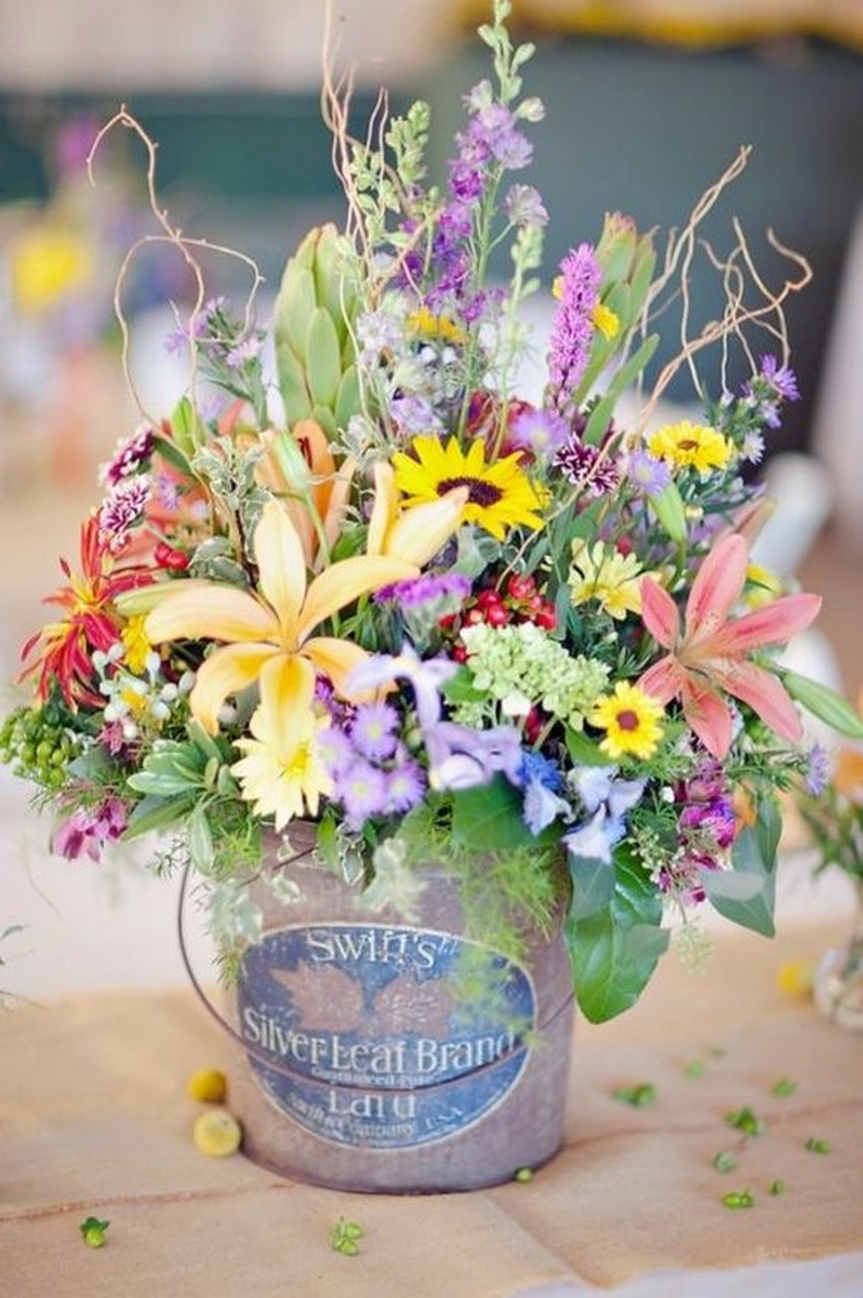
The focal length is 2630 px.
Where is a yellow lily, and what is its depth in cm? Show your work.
Pixel: (270, 620)
Opposite edges: (150, 642), (395, 559)
Size in the image = √((395 - 150)² + (642 - 559)²) = 259 px
Actual size ≈ 13.0 cm
Distance from the camera = focal length · actual size / size in the image = 2630 · 13.0 / 259 = 132.0 cm
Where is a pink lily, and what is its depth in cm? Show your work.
Pixel: (722, 648)
Opposite edges: (716, 542), (724, 755)
Size in the image = √((724 - 716)² + (755 - 542)²) = 213 px
Actual size ≈ 11.1 cm
Distance from the camera = focal length · actual size / size in the image = 2630 · 11.1 / 213 = 137.1 cm
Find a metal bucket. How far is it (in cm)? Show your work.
Pixel: (395, 1044)
Opposite edges: (242, 974), (563, 1118)
Size in the image = √((563 - 242)² + (1118 - 974)²) = 352 px
Actual size ≈ 19.1 cm
Distance from the camera = focal length · actual size / size in the image = 2630 · 19.1 / 352 = 142.7 cm
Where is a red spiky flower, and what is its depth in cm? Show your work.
Pixel: (81, 620)
Opposite edges: (45, 698), (97, 515)
Size in the image = √((97 - 45)² + (698 - 515)²) = 190 px
Actual size ≈ 10.2 cm
Distance from the camera = focal length · actual size / size in the image = 2630 · 10.2 / 190 = 141.2 cm
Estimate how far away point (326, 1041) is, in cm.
142.2
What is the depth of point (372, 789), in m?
1.286
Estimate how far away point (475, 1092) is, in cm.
144.0
